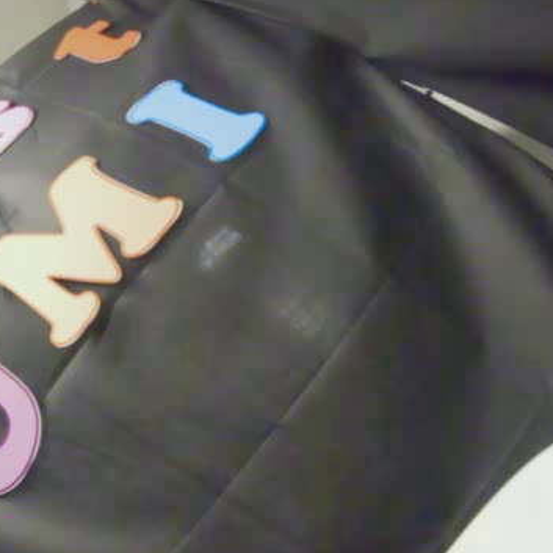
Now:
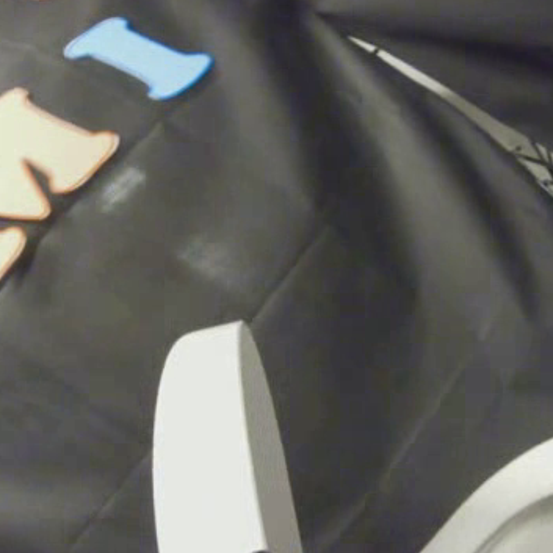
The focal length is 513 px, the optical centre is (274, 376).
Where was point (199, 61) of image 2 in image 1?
[254, 120]
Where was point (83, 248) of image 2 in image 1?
[155, 309]
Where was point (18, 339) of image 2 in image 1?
[96, 394]
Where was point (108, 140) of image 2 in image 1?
[173, 205]
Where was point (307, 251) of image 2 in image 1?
[371, 304]
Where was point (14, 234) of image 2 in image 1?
[90, 297]
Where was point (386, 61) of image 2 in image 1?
[440, 103]
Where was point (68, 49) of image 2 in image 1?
[130, 114]
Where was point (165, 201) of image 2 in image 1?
[229, 261]
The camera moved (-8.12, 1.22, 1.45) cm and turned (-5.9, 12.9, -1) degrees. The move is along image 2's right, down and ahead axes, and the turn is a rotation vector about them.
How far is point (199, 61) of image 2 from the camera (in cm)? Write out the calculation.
In image 1: (254, 120)
Lens distortion: too large to triangulate
Depth by eye: about 80.3 cm
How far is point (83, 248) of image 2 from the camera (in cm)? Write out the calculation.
In image 1: (155, 309)
Lens distortion: too large to triangulate
Depth by eye: about 76.4 cm
